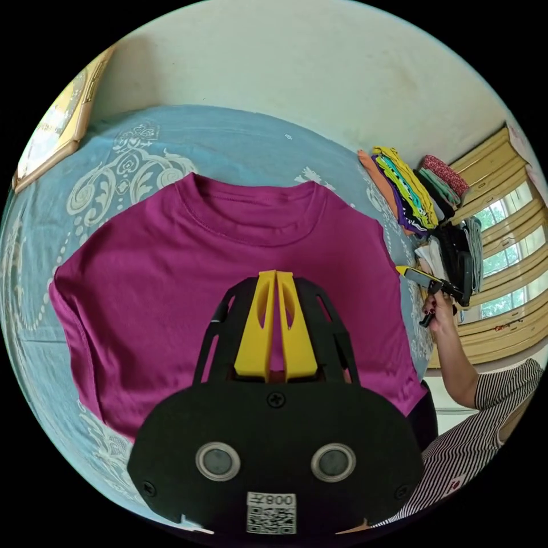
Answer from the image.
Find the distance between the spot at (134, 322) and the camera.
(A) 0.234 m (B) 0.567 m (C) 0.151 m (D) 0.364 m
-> (C) 0.151 m
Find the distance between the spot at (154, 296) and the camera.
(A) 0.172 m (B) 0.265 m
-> (A) 0.172 m
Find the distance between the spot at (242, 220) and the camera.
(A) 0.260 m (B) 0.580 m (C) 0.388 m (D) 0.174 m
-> (A) 0.260 m
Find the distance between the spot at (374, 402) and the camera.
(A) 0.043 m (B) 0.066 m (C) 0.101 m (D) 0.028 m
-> (A) 0.043 m
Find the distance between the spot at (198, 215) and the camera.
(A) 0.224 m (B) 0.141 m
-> (A) 0.224 m
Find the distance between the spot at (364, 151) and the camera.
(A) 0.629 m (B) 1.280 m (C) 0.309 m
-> (A) 0.629 m
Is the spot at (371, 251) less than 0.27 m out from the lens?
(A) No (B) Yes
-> (A) No
